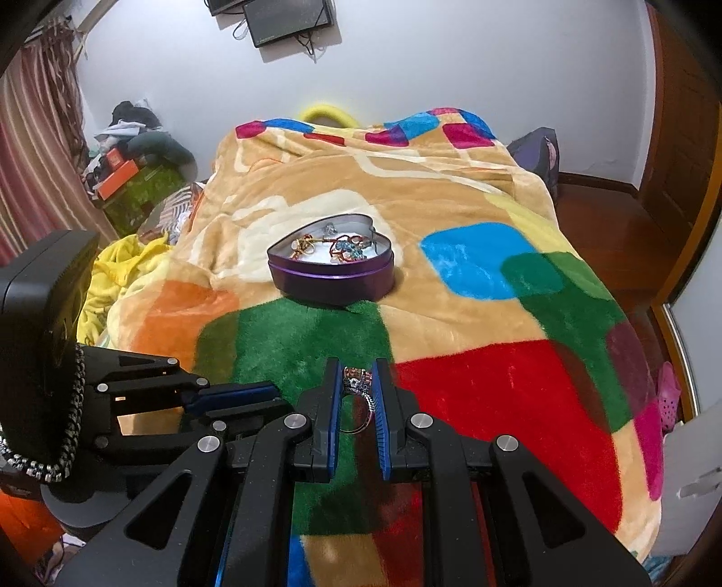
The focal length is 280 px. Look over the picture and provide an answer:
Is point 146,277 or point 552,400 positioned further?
point 146,277

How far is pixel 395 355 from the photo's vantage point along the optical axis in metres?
0.171

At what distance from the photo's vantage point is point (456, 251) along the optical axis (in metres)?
0.229

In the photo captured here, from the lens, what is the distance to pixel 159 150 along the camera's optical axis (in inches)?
48.03

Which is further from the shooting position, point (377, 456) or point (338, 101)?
point (338, 101)

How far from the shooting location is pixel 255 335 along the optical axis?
210 mm

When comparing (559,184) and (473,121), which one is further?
(559,184)

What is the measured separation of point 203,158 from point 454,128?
1581mm

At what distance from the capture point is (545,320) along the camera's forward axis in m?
0.161

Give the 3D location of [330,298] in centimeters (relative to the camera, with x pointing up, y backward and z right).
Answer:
(0.0, -20.4, -1.6)

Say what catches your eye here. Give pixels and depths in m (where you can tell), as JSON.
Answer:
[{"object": "plush patchwork blanket", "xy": [451, 294], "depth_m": 0.196}, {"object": "wall-mounted screen", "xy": [289, 22]}, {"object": "striped curtain", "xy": [32, 149]}]

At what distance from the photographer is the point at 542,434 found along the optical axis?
0.112 m

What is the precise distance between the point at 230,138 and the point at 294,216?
0.535 meters

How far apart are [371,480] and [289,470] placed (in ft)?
0.264

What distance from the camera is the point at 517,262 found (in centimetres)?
20.6

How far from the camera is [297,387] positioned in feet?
0.556

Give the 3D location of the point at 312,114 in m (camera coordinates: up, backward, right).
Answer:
(0.947, -1.201, -0.201)

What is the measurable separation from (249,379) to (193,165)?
6.223 feet
